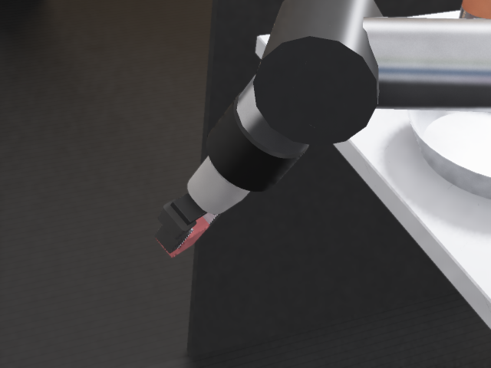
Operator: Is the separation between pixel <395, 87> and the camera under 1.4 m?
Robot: Yes
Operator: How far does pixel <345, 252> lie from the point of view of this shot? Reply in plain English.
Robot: About 1.89 m.
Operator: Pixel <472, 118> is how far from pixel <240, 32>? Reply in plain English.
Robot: Around 0.44 m, point to point.
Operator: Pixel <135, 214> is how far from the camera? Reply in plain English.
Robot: Approximately 2.24 m.
